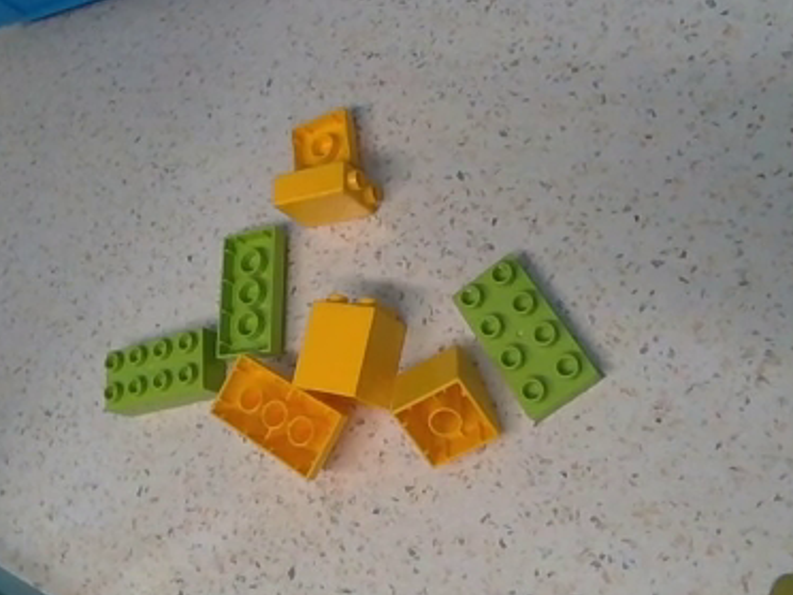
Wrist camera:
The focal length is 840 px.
If the image is rotated 180 degrees, which side of the orange lego near (295, 425) does the green lego near (527, 340) end up on: left or right?
Answer:
left
If a cloth is pulled across the picture starting from the left edge, which gets covered first: the orange lego near (295, 425) or the green lego near (527, 340)?
Answer:
the orange lego
